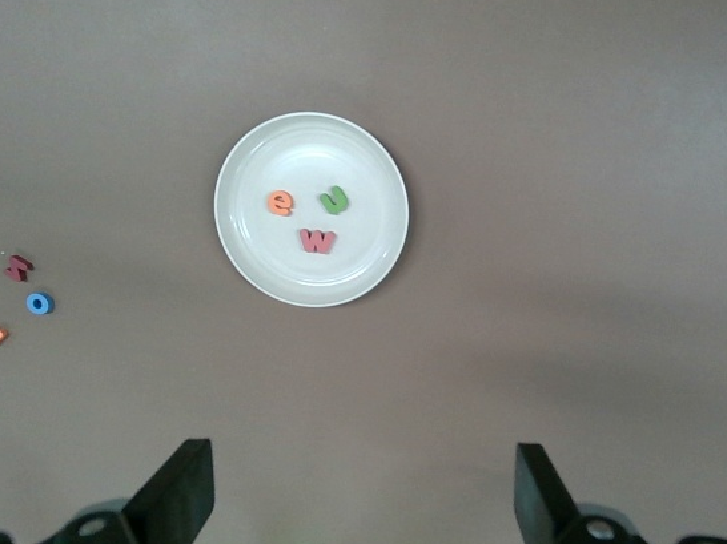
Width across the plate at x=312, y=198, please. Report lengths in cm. 19.7 cm
